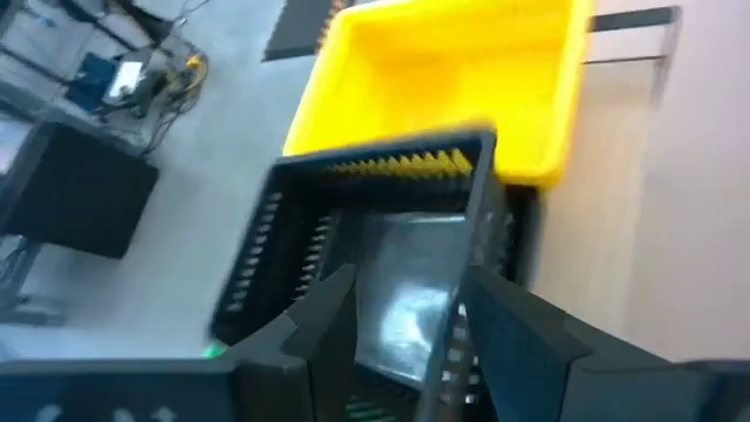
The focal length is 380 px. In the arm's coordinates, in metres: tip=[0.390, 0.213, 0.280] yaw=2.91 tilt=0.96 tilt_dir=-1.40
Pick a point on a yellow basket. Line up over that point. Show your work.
Yellow basket: pixel (434, 65)
Where the gripper would land: (548, 373)
Error right in the picture ≈ -0.059 m
Error up in the picture ≈ 0.371 m
Picture right, in the arm's axes = (cos(yaw), sin(yaw)) = (cos(2.91), sin(2.91)) = (-0.973, 0.230)
Picture up, in the arm's axes = (-sin(yaw), cos(yaw)) = (-0.230, -0.973)
Move = error right * picture right + error up * picture up = -0.059 * (-0.973, 0.230) + 0.371 * (-0.230, -0.973) = (-0.028, -0.375) m
Goal = tip + move = (0.390, 0.213) + (-0.028, -0.375) = (0.362, -0.162) m
Length of the move = sqrt((-0.028)^2 + (-0.375)^2) = 0.376 m
Lined up before moving (within 0.02 m)? 0.376 >= 0.02, so no
